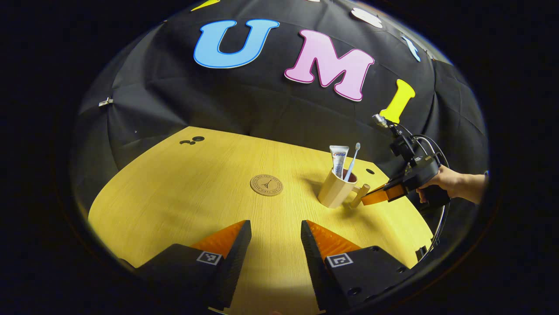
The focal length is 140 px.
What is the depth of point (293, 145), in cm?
69.4
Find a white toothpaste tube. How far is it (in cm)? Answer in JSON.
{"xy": [338, 150], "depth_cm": 32.9}
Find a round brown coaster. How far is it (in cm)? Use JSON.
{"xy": [267, 185], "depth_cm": 37.7}
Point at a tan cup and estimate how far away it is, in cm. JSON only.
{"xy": [336, 188], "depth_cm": 31.5}
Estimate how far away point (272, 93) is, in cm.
50.2
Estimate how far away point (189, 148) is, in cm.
44.4
